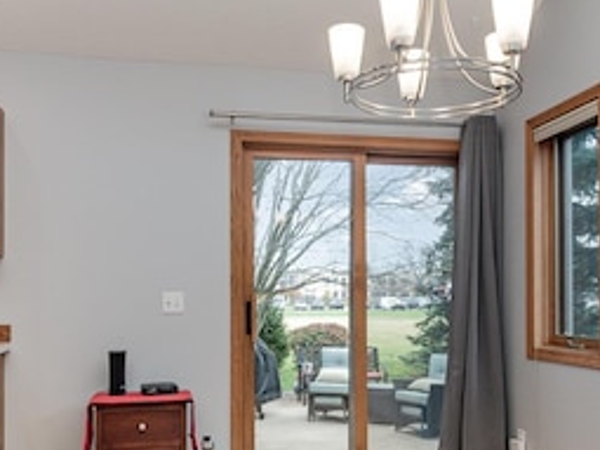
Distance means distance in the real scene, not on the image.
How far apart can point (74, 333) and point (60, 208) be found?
0.68 meters

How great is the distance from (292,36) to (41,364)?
7.35 ft

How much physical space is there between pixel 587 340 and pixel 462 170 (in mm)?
1245

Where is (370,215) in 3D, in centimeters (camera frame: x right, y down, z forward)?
(44, -4, 429)

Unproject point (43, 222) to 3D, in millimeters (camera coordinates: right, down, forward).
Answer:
(-1384, 0, 3726)

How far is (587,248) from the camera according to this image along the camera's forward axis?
3.56 metres

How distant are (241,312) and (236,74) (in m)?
1.37

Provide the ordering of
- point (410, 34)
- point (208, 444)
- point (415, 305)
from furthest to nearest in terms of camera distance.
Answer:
point (415, 305), point (208, 444), point (410, 34)

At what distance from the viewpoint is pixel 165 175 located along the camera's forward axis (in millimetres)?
3906

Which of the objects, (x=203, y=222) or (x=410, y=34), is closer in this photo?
(x=410, y=34)

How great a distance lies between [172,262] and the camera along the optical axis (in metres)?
3.86

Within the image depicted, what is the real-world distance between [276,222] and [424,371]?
1331mm

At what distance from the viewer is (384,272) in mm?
4277

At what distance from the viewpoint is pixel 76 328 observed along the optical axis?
370 centimetres

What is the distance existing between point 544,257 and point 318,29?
5.80 feet

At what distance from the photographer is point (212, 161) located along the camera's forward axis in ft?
13.0

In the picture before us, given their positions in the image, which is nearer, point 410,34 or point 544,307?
point 410,34

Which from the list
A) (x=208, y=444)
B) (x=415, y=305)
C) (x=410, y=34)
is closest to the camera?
(x=410, y=34)

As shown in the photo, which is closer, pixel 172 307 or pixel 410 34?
pixel 410 34

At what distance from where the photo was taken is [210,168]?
3.96m

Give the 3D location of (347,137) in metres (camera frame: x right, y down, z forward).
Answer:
(0.28, -0.50, 4.16)

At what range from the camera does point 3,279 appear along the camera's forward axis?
143 inches

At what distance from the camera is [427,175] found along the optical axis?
4.41 metres
